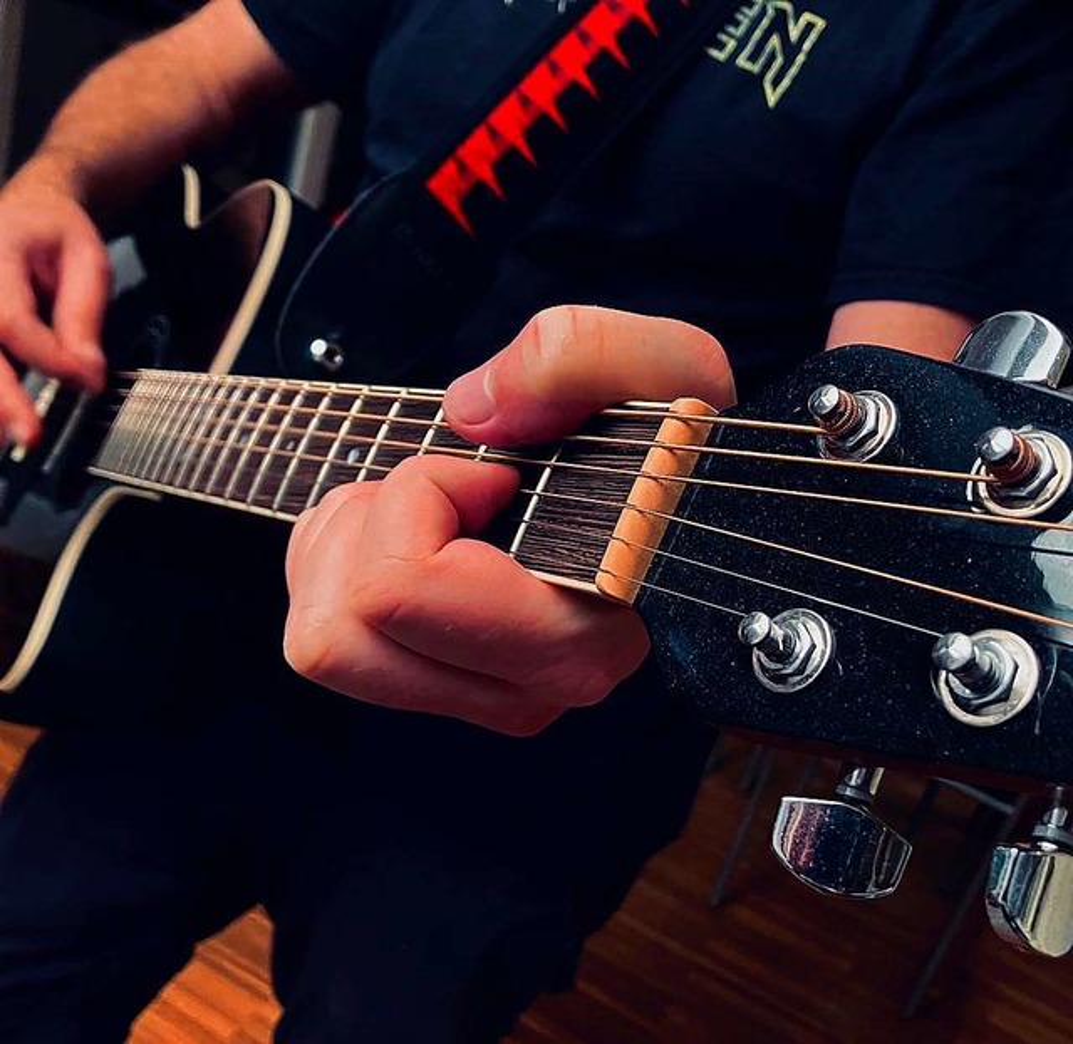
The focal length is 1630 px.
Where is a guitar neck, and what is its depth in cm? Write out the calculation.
Pixel: (388, 426)
Edge pixels: (111, 426), (674, 496)
Size in the image = sqrt((674 - 111)^2 + (496 - 426)^2) = 567 px
Real size: about 22.0 cm
Distance = focal length * real size / size in the image = 1630 * 22.0 / 567 = 63.2 cm
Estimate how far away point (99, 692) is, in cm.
76.5
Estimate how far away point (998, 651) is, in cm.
40.6
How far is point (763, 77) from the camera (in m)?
0.680
